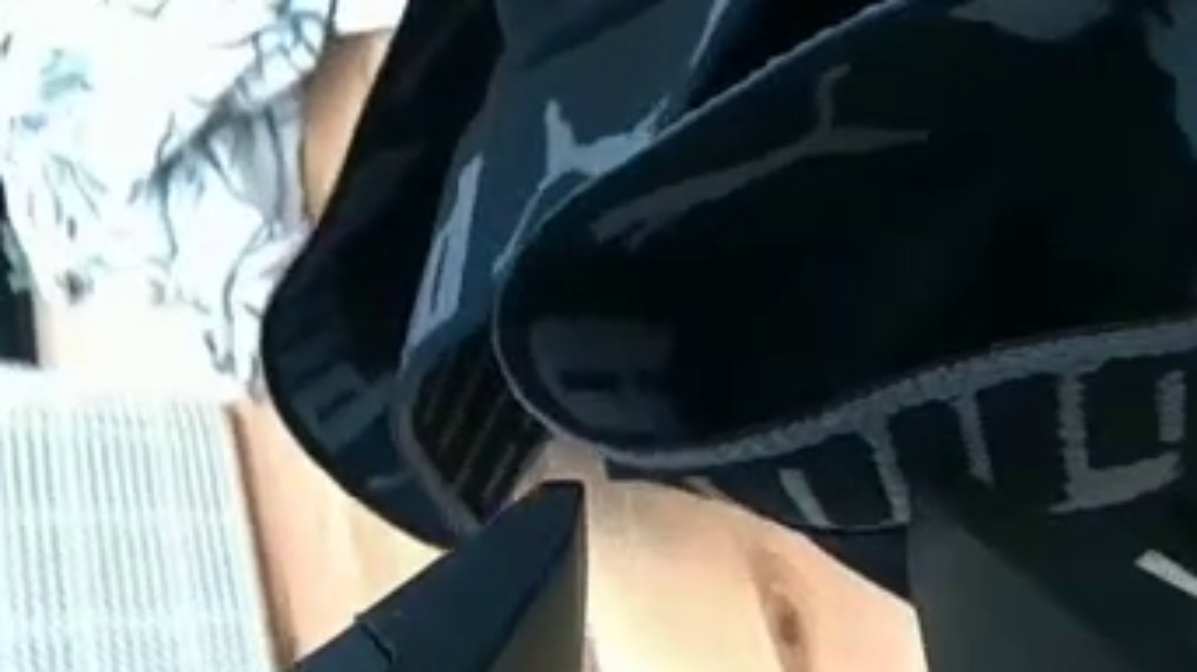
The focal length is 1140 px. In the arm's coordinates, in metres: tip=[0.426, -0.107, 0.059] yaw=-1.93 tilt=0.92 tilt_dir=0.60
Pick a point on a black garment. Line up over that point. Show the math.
Black garment: at (729, 344)
Where the gripper would land: (800, 523)
Gap right in the image ≈ -0.019 m
Gap up in the image ≈ 0.020 m
Image right, in the arm's axes = (cos(yaw), sin(yaw)) = (cos(-1.93), sin(-1.93)) = (-0.352, -0.936)
Image up, in the arm's axes = (-sin(yaw), cos(yaw)) = (0.936, -0.352)
Move = gap right × image right + gap up × image up = -0.019 × (-0.352, -0.936) + 0.020 × (0.936, -0.352) = (0.025, 0.011) m
Target = tip + move = (0.426, -0.107) + (0.025, 0.011) = (0.451, -0.096) m
Length of the move = √(0.025² + 0.011²) = 0.027 m
Lined up to begin with (within 0.02 m)? 0.027 ≥ 0.02, so no
